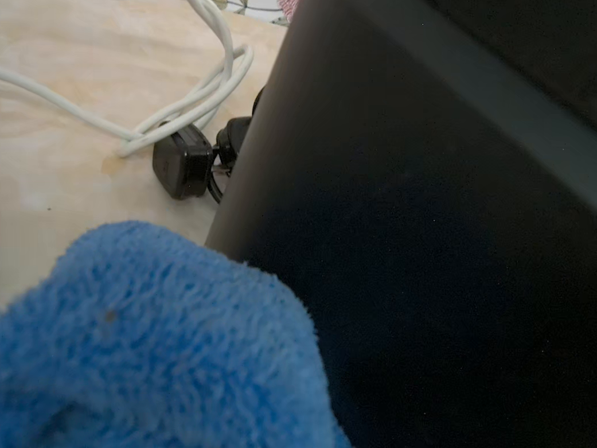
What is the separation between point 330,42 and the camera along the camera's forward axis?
0.068 m

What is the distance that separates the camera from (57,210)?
0.220 meters

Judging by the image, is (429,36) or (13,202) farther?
(13,202)

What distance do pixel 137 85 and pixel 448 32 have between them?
30.4cm

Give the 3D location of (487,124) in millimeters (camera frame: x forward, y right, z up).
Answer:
(56, 27, 14)

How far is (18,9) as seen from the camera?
304 millimetres

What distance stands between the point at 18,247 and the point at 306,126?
199 millimetres

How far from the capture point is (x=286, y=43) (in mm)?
82

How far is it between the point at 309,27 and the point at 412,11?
0.020m

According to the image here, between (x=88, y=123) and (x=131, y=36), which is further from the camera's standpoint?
(x=131, y=36)

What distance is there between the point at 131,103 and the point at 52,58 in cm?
7.2

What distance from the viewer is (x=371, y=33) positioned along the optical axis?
6.2cm

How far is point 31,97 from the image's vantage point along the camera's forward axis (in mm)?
258

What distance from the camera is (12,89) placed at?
25.5cm

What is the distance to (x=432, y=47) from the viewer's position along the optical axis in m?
0.059

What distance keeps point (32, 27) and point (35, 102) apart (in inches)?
3.58

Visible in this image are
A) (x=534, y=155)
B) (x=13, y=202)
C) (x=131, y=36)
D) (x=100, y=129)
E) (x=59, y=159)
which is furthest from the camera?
(x=131, y=36)

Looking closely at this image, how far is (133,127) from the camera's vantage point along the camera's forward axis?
27.9 centimetres

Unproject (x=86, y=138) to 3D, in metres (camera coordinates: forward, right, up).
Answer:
(0.256, -0.149, 0.056)

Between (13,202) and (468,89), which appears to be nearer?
(468,89)

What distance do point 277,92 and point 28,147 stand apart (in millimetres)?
228

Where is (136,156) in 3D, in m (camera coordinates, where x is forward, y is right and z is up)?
(0.263, -0.115, 0.045)

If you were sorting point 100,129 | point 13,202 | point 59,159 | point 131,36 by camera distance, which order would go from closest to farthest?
point 13,202
point 59,159
point 100,129
point 131,36
